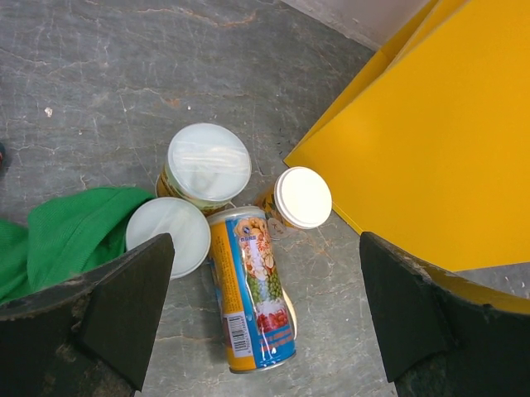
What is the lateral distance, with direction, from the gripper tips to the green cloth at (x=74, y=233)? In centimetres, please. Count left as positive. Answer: +15.3
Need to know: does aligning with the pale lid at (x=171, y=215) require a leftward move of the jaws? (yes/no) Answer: Yes
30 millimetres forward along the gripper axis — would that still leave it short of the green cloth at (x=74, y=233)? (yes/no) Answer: Yes
